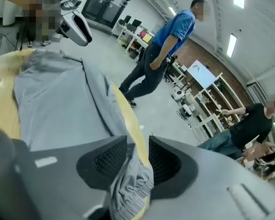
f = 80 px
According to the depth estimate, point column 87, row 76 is 0.22 m from the camera.
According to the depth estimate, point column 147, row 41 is 1.88 m from the camera.
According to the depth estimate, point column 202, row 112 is 3.41 m from the camera.
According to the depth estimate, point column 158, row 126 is 1.52 m from the camera.
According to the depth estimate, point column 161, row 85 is 2.88 m from the camera.
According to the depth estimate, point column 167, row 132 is 1.57 m from the camera.
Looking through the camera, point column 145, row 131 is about 1.28 m away.
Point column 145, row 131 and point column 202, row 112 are 3.63 m apart.
